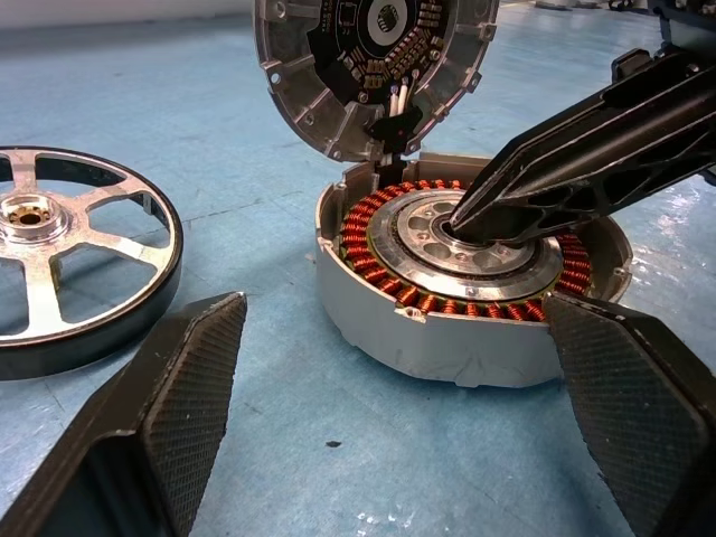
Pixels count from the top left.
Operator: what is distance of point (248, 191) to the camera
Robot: I'd estimate 205 millimetres.
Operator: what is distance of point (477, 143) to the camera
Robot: I'd estimate 266 millimetres.
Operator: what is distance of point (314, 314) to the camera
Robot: I'd estimate 145 millimetres.
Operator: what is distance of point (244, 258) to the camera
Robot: I'd estimate 165 millimetres.
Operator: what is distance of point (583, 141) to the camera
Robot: I'd estimate 109 millimetres.
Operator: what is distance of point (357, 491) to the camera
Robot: I'd estimate 102 millimetres.
